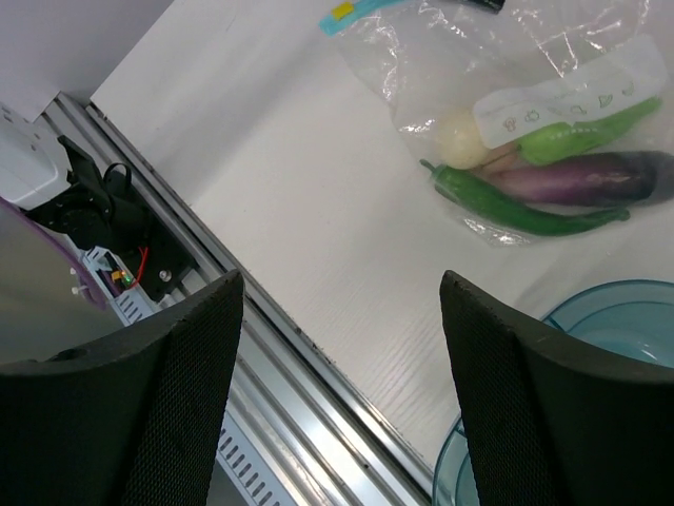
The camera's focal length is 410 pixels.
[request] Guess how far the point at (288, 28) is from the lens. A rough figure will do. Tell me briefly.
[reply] The z-distance from the camera to the point at (288, 28) is 54 cm.
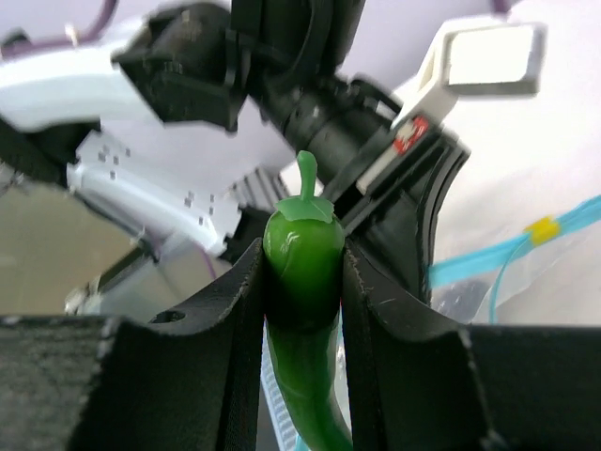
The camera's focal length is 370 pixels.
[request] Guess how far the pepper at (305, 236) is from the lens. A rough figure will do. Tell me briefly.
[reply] The z-distance from the camera to the pepper at (305, 236) is 12 cm.
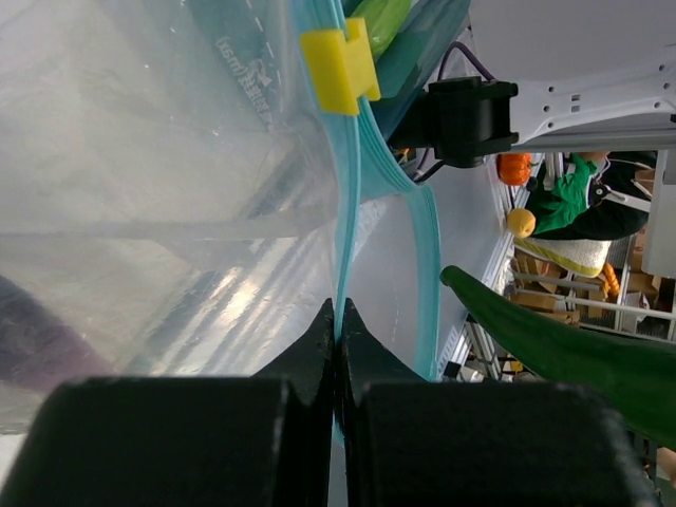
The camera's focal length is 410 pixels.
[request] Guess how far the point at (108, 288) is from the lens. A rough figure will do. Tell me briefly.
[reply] The z-distance from the camera to the point at (108, 288) is 27 cm.
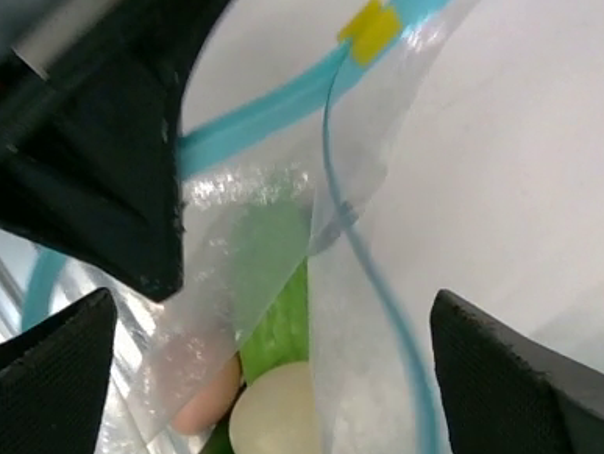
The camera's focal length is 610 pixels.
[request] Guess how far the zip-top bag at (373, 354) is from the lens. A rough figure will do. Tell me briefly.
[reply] The z-distance from the camera to the zip-top bag at (373, 354) is 41 cm.
